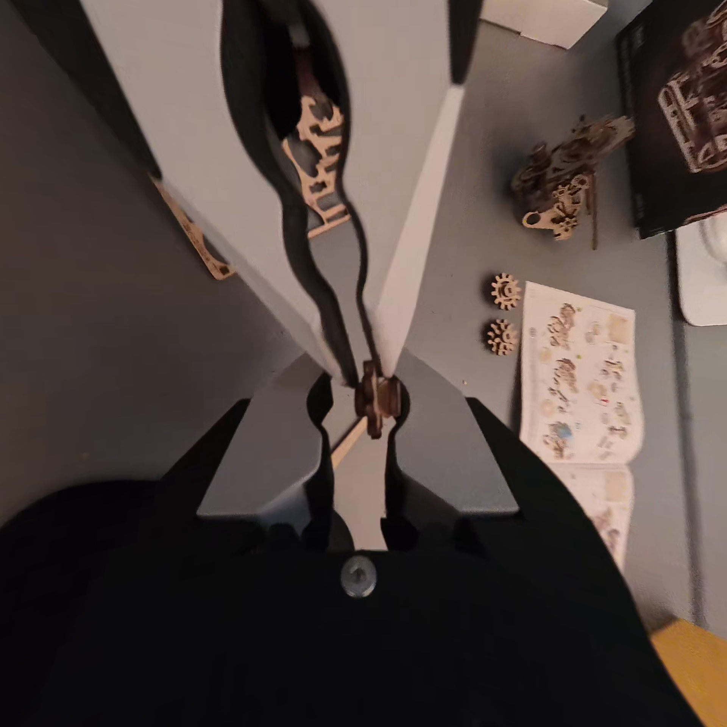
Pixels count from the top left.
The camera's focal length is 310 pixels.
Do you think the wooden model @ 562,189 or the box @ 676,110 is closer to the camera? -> The wooden model.
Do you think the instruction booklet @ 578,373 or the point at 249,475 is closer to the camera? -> The point at 249,475.
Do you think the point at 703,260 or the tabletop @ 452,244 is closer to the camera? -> The tabletop @ 452,244.
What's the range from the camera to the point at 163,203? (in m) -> 0.17 m.
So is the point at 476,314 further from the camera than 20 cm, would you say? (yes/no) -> Yes.
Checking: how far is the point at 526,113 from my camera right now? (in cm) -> 26 cm.
